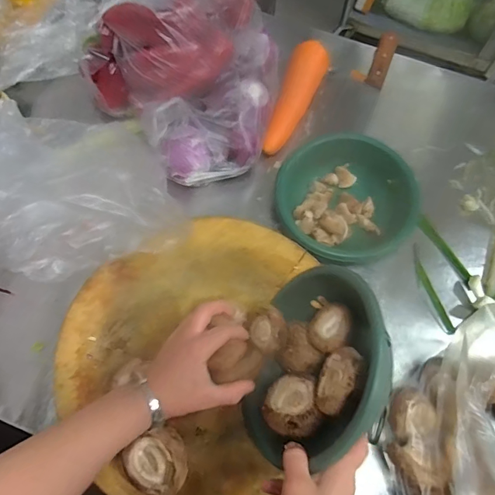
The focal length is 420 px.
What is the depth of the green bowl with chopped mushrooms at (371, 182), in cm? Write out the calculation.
Opposite edges: (273, 198), (419, 198)
True size ≈ 21.8 cm
Size in the image = 419 - 273 = 146 px
Depth = focal length * true size / size in the image = 420 * 21.8 / 146 = 62.7 cm
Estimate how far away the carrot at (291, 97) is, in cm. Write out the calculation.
Opposite edges: (316, 40), (273, 155)
True size ≈ 20.4 cm
Size in the image = sqrt((316 - 273)^2 + (155 - 40)^2) = 123 px
Depth = focal length * true size / size in the image = 420 * 20.4 / 123 = 69.7 cm
